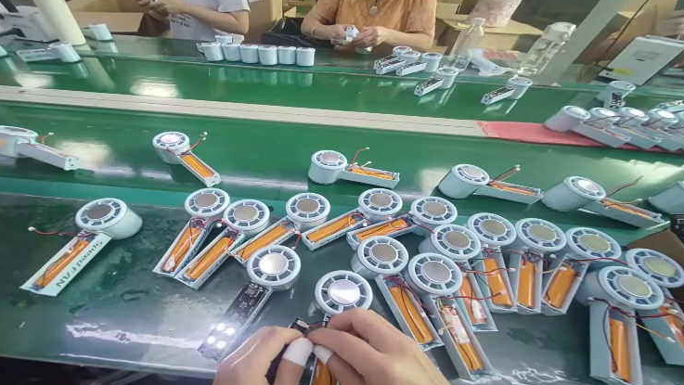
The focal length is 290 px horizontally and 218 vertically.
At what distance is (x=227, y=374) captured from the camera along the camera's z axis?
0.215 metres

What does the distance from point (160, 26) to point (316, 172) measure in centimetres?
147.6

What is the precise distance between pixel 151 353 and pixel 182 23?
1.561 metres

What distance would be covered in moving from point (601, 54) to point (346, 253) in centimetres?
147.0

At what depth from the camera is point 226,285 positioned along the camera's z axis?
0.353 m

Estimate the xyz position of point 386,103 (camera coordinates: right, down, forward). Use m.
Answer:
(0.209, -0.572, 1.447)

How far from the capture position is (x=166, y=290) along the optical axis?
33.5 centimetres

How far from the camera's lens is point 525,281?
388mm

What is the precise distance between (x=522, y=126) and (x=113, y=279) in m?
0.902

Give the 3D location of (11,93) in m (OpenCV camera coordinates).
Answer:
(-0.829, -0.329, 0.631)

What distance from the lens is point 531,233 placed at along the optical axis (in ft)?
1.352

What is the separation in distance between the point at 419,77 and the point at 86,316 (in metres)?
1.016

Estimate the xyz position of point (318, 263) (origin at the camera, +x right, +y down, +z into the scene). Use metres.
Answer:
(-0.035, 0.131, 0.414)

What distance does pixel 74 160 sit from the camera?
46.2cm

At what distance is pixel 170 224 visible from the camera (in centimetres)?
40.5

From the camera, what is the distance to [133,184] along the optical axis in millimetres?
501

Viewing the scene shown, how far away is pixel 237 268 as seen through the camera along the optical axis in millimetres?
367
